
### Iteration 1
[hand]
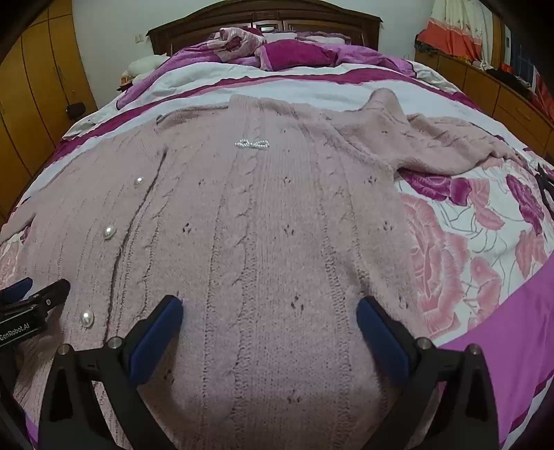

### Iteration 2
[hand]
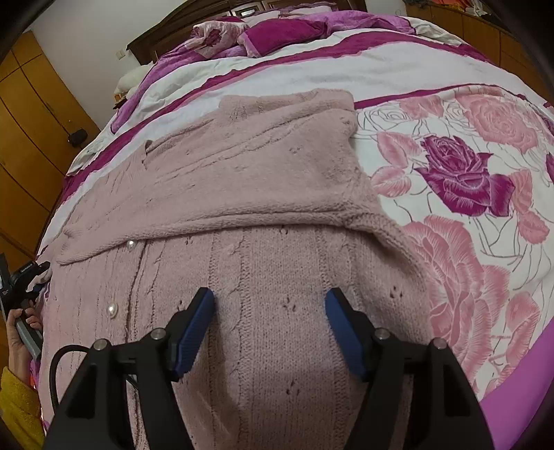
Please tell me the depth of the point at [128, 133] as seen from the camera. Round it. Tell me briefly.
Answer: About 18 inches from the camera.
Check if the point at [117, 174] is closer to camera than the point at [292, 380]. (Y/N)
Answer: N
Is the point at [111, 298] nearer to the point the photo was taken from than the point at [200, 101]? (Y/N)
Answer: Y
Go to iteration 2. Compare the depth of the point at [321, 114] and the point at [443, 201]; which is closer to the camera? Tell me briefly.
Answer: Closer: the point at [443, 201]
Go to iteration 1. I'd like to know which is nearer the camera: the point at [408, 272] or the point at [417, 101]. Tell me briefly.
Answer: It's the point at [408, 272].
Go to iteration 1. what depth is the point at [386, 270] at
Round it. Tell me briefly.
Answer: Roughly 4 inches from the viewpoint.
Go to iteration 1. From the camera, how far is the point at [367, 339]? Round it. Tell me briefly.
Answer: Maybe 3 inches.
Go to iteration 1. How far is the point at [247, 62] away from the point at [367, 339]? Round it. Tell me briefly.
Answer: Somewhere around 33 inches.
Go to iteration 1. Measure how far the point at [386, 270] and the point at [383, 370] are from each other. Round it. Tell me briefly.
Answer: Just about 2 inches.
